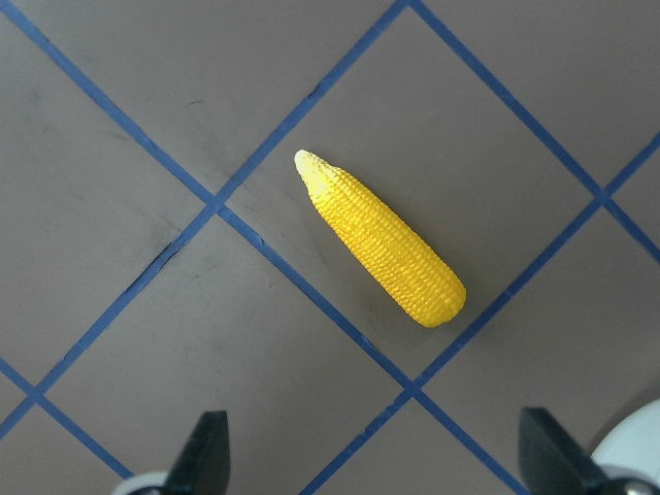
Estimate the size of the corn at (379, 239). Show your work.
Physical size ≈ 18.1 cm
Opposite edges: (297, 152), (452, 316)
Size in the image = sqrt((452 - 297)^2 + (316 - 152)^2) = 226 px
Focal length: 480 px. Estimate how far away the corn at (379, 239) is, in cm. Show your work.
Depth = focal length * physical size / size in the image = 480 * 18.1 / 226 = 38.4 cm
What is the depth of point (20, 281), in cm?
41.6
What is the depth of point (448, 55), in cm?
40.4
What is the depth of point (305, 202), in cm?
41.5
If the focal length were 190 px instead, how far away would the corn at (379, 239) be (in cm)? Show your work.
Depth = focal length * physical size / size in the image = 190 * 18.1 / 226 = 15.2 cm
